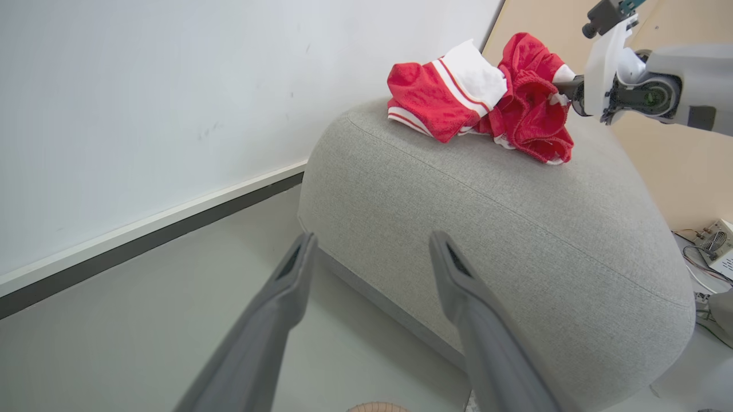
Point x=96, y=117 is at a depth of 34 cm.
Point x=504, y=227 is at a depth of 33 cm.
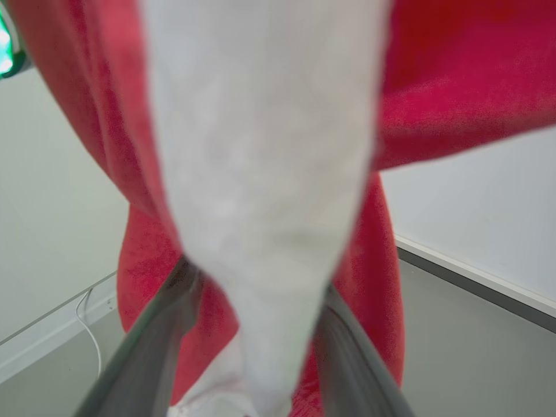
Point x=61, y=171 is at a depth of 56 cm.
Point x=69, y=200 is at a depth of 58 cm.
